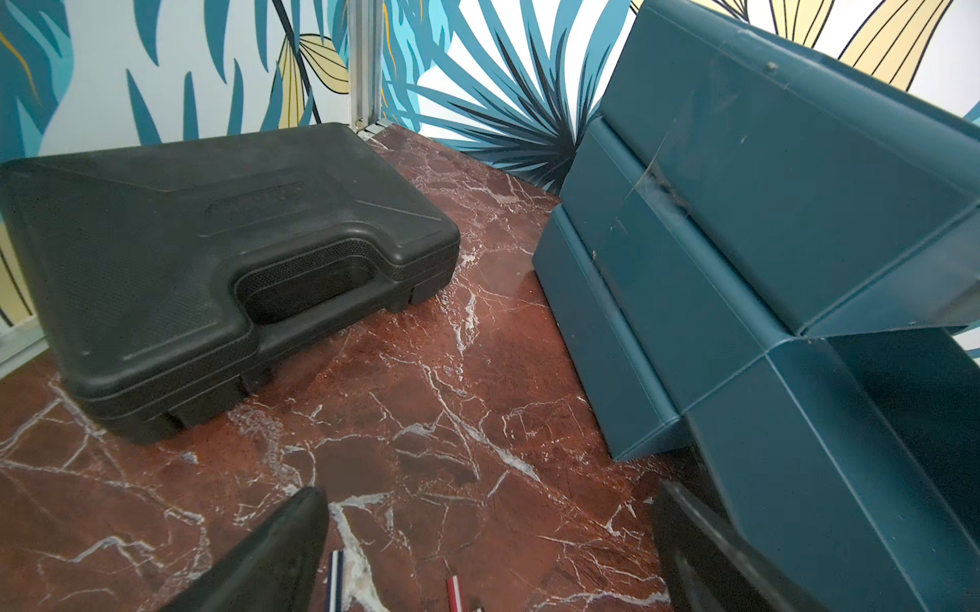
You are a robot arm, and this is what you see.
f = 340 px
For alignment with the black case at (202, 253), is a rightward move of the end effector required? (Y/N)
N
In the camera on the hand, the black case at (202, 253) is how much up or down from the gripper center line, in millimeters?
up by 22mm
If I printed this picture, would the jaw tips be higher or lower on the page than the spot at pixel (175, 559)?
higher
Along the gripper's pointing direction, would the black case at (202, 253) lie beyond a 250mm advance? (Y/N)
N
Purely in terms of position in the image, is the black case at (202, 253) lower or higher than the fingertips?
higher
